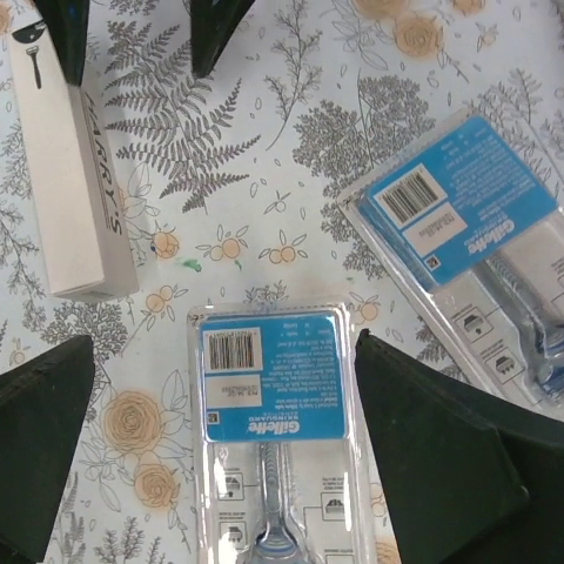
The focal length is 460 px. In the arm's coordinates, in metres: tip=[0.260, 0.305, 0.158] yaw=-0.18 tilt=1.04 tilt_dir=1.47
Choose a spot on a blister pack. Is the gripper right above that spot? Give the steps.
Blister pack: pixel (281, 461)
Spot straight below the gripper: (255, 353)
Offset right in the picture ≈ 0.014 m
Offset up in the picture ≈ -0.064 m
Picture right, in the arm's axes = (cos(yaw), sin(yaw)) = (cos(-0.18), sin(-0.18)) = (0.984, -0.179)
Picture up, in the arm's axes = (-sin(yaw), cos(yaw)) = (0.179, 0.984)
Move = offset right × picture right + offset up × picture up = 0.014 × (0.984, -0.179) + (-0.064) × (0.179, 0.984) = (0.002, -0.065) m
Goal = tip + move = (0.260, 0.305) + (0.002, -0.065) = (0.262, 0.240) m
Length of the move = √(0.002² + (-0.065)²) = 0.065 m
Lined up (within 0.02 m)? 0.065 ≥ 0.02, so no
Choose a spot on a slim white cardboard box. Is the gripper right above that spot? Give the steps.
Slim white cardboard box: pixel (69, 159)
Spot straight below the gripper: (255, 353)
Offset right in the picture ≈ -0.101 m
Offset up in the picture ≈ 0.109 m
Picture right, in the arm's axes = (cos(yaw), sin(yaw)) = (cos(-0.18), sin(-0.18)) = (0.984, -0.179)
Picture up, in the arm's axes = (-sin(yaw), cos(yaw)) = (0.179, 0.984)
Move = offset right × picture right + offset up × picture up = -0.101 × (0.984, -0.179) + 0.109 × (0.179, 0.984) = (-0.080, 0.125) m
Goal = tip + move = (0.260, 0.305) + (-0.080, 0.125) = (0.180, 0.430) m
Length of the move = √((-0.080)² + 0.125²) = 0.148 m
Lined up (within 0.02 m)? 0.148 ≥ 0.02, so no
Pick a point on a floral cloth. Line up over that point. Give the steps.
Floral cloth: pixel (236, 159)
Spot straight below the gripper: (255, 353)
Offset right in the picture ≈ -0.013 m
Offset up in the picture ≈ 0.128 m
Picture right, in the arm's axes = (cos(yaw), sin(yaw)) = (cos(-0.18), sin(-0.18)) = (0.984, -0.179)
Picture up, in the arm's axes = (-sin(yaw), cos(yaw)) = (0.179, 0.984)
Move = offset right × picture right + offset up × picture up = -0.013 × (0.984, -0.179) + 0.128 × (0.179, 0.984) = (0.010, 0.128) m
Goal = tip + move = (0.260, 0.305) + (0.010, 0.128) = (0.270, 0.433) m
Length of the move = √(0.010² + 0.128²) = 0.128 m
Already lined up (within 0.02 m)? 0.128 ≥ 0.02, so no
